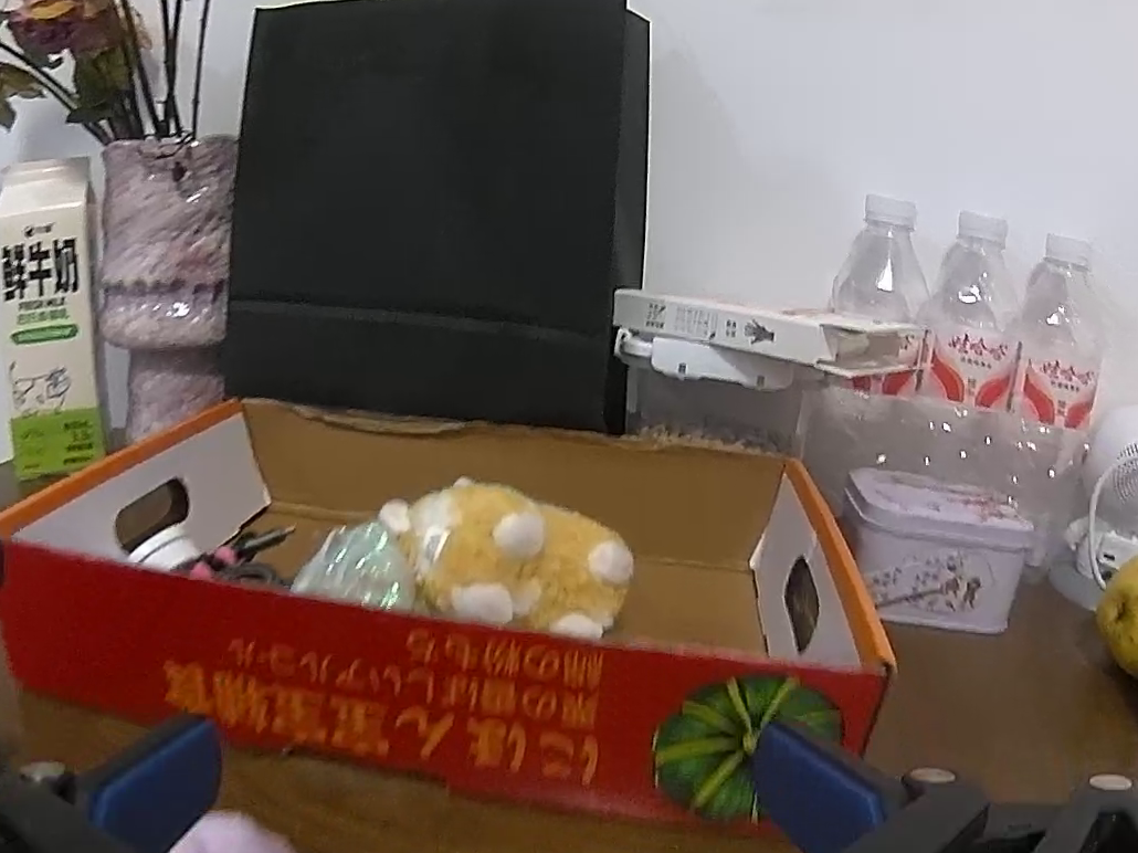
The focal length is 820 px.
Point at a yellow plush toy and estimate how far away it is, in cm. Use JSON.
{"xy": [497, 557], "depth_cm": 30.1}
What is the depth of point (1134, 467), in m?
0.383
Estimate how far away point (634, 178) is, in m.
0.421
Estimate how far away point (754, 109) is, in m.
0.460
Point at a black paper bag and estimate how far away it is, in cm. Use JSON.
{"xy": [442, 167], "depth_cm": 43.1}
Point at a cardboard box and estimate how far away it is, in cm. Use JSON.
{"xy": [749, 617], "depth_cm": 39.7}
